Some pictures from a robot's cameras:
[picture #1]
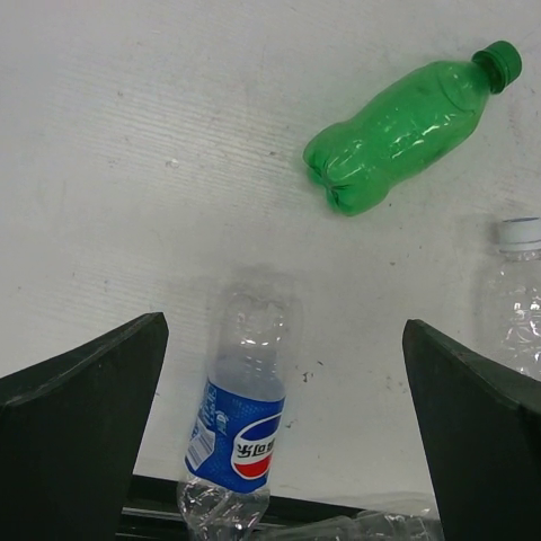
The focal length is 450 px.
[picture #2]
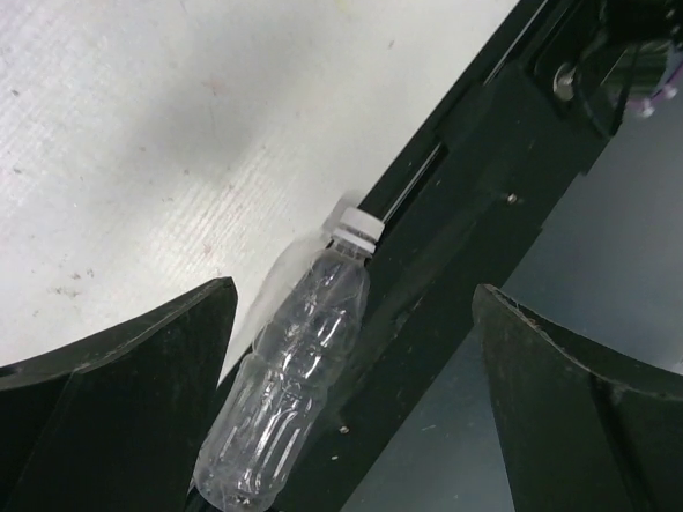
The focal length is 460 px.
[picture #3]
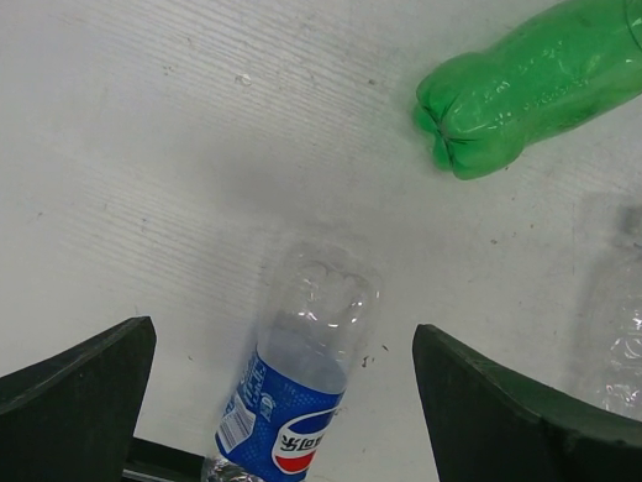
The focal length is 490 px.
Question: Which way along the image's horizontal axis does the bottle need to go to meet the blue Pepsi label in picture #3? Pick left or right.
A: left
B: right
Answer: A

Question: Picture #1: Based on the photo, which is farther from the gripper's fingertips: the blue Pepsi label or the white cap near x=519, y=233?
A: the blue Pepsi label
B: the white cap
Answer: B

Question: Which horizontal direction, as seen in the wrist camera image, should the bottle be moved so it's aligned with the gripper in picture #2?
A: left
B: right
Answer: B

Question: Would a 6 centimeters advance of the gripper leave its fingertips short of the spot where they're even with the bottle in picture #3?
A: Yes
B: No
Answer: A

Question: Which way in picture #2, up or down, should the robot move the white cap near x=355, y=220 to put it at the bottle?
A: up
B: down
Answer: B

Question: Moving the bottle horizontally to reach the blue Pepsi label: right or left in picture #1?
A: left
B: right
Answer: A

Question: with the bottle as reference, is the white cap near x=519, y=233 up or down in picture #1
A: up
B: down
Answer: B

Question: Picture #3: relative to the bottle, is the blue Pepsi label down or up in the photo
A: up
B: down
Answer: B

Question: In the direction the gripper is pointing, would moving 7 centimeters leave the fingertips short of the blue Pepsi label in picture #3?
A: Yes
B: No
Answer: B

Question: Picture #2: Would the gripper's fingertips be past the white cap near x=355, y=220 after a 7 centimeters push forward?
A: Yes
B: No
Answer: B

